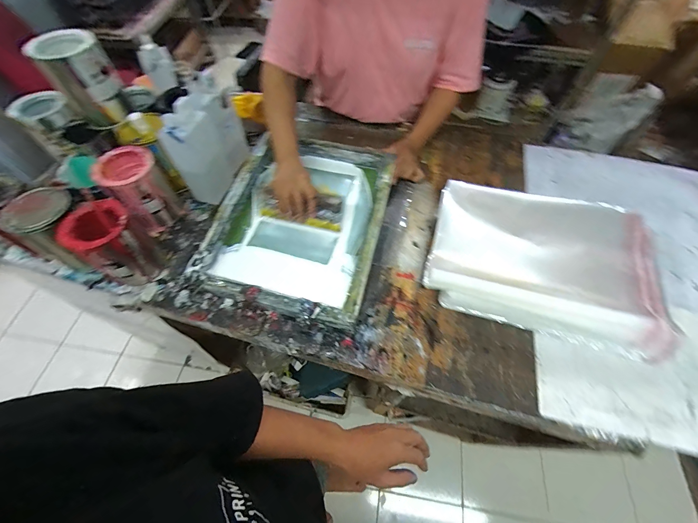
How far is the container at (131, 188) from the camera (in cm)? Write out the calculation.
Endpoints: (109, 150), (176, 217)
Actual size ≈ 20.3 cm
Size in the image = sqrt((176 - 109)^2 + (217 - 150)^2) = 95 px
Focal length ≈ 300 px
Distance = focal length * actual size / size in the image = 300 * 20.3 / 95 = 64.1 cm
